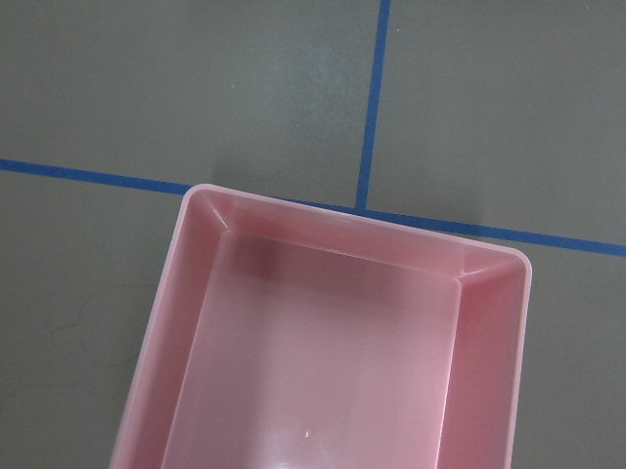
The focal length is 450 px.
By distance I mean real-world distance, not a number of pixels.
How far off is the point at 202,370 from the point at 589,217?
381 mm

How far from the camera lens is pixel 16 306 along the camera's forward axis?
0.39m

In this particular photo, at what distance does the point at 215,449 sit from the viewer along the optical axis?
37.3 centimetres

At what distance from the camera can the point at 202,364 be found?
385mm

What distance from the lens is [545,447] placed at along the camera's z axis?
387 millimetres

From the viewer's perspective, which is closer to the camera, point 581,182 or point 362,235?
point 362,235

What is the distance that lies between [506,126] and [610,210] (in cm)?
12.7

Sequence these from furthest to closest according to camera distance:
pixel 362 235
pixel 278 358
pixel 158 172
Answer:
pixel 158 172 → pixel 278 358 → pixel 362 235

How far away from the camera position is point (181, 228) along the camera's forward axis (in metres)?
0.30

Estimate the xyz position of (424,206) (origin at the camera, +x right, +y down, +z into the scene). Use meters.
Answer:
(0.104, -0.025, 0.423)

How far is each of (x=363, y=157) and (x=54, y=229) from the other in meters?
0.29

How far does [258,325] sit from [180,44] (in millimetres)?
283

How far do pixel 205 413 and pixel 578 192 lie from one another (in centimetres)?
39.6

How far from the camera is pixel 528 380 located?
39.7 centimetres

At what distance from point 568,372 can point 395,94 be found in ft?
0.99

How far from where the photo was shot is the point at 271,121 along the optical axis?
432mm

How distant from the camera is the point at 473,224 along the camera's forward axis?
42.2cm

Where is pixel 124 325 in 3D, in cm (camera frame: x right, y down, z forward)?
(-16.4, 8.0, 39.1)

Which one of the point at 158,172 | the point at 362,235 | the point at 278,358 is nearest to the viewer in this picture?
the point at 362,235

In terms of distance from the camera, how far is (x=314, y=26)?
0.45 meters

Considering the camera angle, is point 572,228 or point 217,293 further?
point 572,228

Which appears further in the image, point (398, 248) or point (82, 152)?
point (82, 152)

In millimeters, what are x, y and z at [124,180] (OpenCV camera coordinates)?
(-174, -48, 415)
